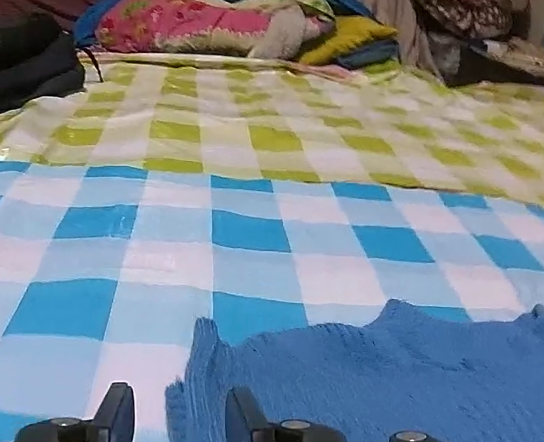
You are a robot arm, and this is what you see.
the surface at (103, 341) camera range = 9.8 in.
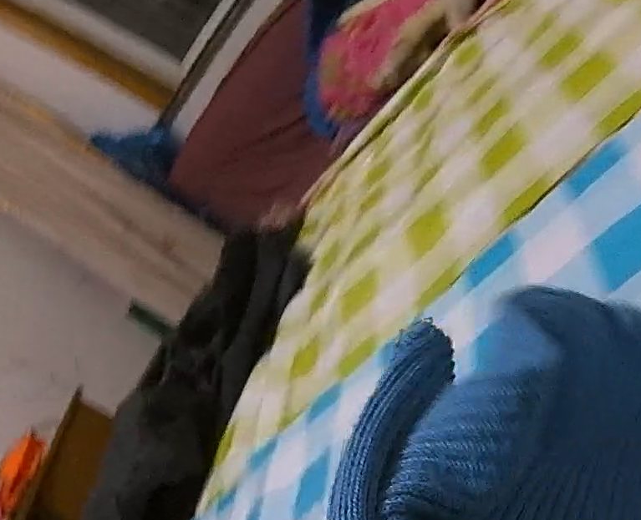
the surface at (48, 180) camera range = 88.9 in.
